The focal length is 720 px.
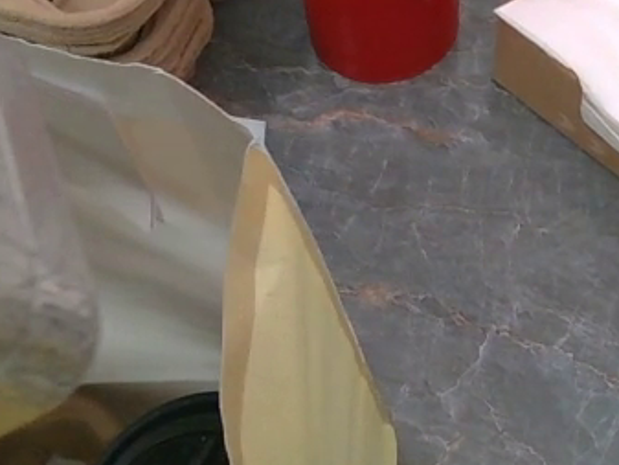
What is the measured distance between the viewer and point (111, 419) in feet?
1.183

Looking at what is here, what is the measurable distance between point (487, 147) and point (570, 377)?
134 millimetres

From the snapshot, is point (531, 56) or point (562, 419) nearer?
point (562, 419)

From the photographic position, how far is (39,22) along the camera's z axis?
332 millimetres

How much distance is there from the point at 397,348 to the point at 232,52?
0.711 ft

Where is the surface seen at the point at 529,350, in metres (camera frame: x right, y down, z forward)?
(0.107, 0.057, 0.343)

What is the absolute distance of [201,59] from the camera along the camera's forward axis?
0.456m

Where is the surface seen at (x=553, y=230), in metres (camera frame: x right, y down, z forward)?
(0.127, -0.001, 0.367)

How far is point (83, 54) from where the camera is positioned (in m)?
0.345

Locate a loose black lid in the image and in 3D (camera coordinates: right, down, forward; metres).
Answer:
(160, 464), at (-0.046, 0.071, 0.221)

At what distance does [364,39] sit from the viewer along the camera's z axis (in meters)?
0.395

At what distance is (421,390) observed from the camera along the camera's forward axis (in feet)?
1.127

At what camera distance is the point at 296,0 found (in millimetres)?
465

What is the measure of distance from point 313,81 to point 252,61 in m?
0.043

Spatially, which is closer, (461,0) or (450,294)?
(450,294)

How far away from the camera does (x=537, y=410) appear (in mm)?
330

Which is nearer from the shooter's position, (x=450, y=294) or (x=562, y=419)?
(x=562, y=419)

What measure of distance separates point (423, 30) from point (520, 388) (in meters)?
0.197
